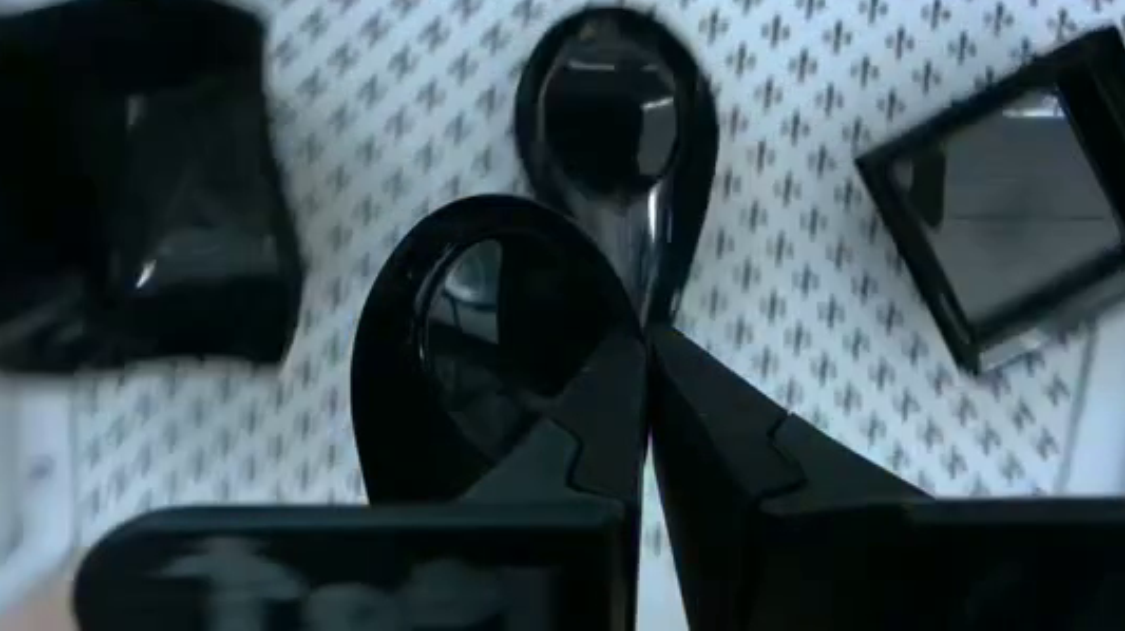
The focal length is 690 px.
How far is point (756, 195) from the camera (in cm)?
18.2
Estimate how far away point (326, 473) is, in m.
0.198
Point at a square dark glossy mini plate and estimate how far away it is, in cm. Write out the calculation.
Location: (1031, 190)
Edge pixels: (984, 91), (1094, 312)
Size in the image = sqrt((1094 - 984)^2 + (312 - 91)^2) = 247 px
Real size ≈ 5.9 cm
Distance = focal length * real size / size in the image = 690 * 5.9 / 247 = 16.5 cm
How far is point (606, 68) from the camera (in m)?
0.167
